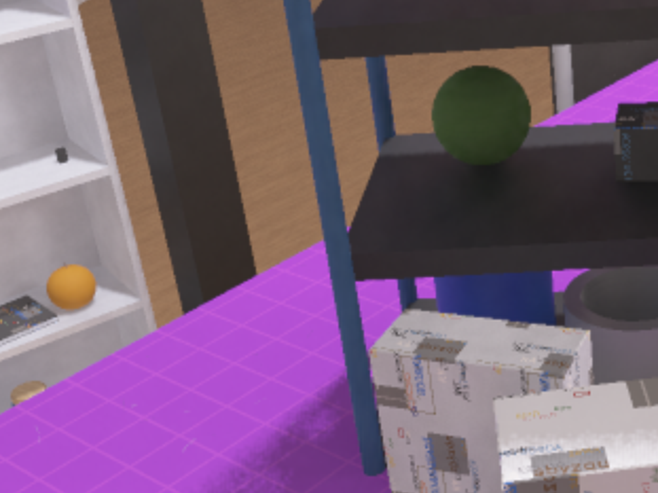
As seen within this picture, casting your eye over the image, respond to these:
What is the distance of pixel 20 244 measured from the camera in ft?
7.372

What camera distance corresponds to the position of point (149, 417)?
894 mm

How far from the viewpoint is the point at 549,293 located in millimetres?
804

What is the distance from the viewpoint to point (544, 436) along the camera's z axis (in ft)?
1.667

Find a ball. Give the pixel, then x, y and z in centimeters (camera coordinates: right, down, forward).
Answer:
(481,115), at (9.7, -8.4, 77.4)

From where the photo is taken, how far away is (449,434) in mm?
595
